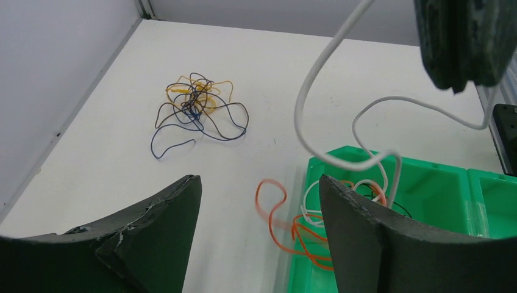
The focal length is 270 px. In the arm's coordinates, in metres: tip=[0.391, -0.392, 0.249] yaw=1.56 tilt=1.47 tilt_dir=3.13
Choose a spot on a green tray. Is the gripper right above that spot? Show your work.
Green tray: at (458, 199)
Where the gripper would land: (264, 261)
Gap right in the picture ~ 0.218 m
Gap up in the picture ~ 0.049 m
Picture right, in the arm's axes = (cos(yaw), sin(yaw)) = (cos(1.56), sin(1.56)) = (0.011, 1.000)
Picture up, in the arm's axes = (-sin(yaw), cos(yaw)) = (-1.000, 0.011)
Move = gap right * picture right + gap up * picture up = 0.218 * (0.011, 1.000) + 0.049 * (-1.000, 0.011) = (-0.047, 0.219) m
Target = tip + move = (0.391, -0.392) + (-0.047, 0.219) = (0.344, -0.173) m
Length of the move = sqrt((-0.047)**2 + 0.219**2) = 0.224 m
Lined up (within 0.02 m)? 0.224 >= 0.02, so no
